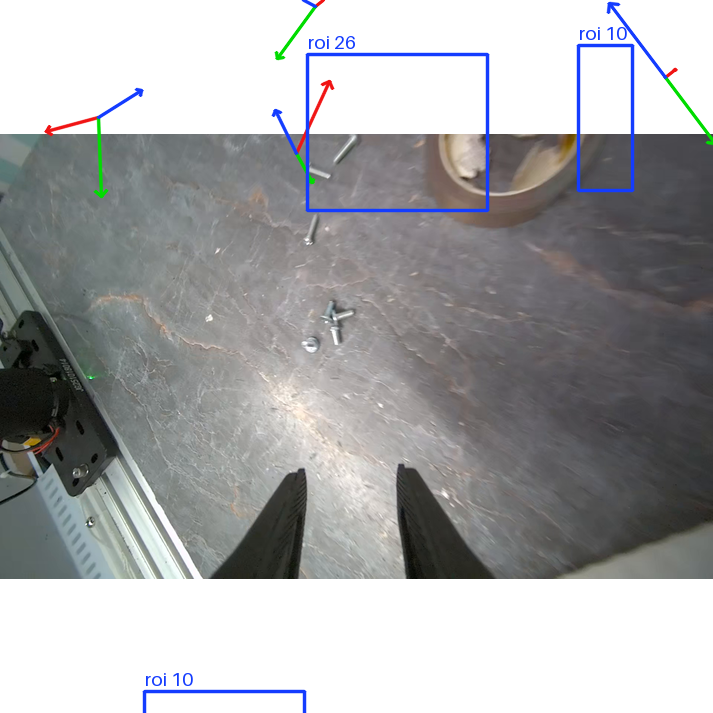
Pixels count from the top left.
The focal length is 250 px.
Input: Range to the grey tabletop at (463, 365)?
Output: 17.5 cm
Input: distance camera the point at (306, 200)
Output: 21.0 cm
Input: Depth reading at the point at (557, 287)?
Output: 16.3 cm
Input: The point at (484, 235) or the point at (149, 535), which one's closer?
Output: The point at (484, 235)
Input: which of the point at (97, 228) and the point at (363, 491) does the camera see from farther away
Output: The point at (97, 228)
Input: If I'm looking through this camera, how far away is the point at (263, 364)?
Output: 21.3 cm
